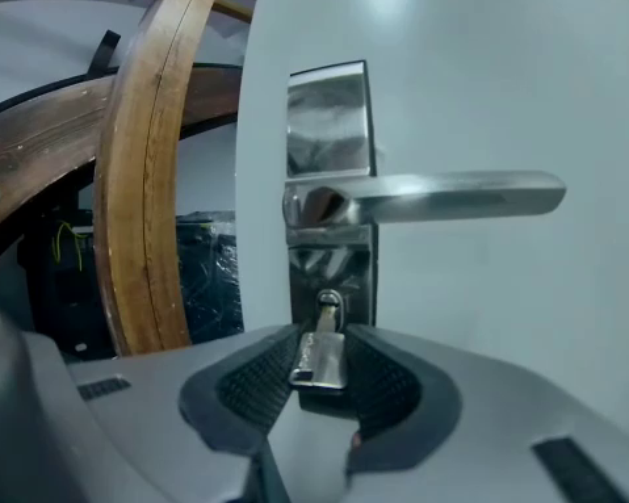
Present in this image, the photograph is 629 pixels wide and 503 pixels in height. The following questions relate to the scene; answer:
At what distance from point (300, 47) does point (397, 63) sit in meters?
0.093

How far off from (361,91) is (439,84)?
0.061m

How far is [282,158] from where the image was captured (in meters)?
0.151

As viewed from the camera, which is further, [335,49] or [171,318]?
[171,318]

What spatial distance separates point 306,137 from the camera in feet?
0.450

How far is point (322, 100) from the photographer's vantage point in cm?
12.8

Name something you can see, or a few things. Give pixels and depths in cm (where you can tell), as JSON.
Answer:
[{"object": "keyhole", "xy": [328, 305], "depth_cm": 15.2}, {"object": "small silver key", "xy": [323, 351], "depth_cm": 10.9}, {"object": "handle", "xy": [455, 196]}]

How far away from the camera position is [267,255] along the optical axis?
0.169 meters

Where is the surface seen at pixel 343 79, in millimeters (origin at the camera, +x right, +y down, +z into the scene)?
(22, -134, 120)

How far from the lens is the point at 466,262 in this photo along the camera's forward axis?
0.389 ft

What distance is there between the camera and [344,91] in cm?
12.2

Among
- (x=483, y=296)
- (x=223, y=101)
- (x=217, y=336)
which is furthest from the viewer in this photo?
(x=217, y=336)

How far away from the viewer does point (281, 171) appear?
15.3 centimetres

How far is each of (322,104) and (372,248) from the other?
11.7 cm

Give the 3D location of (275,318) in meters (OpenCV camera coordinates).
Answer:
(-0.035, 0.061, 0.176)

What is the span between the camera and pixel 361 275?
0.137 metres

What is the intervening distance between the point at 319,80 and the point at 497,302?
22.3 centimetres

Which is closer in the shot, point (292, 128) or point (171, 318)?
point (292, 128)
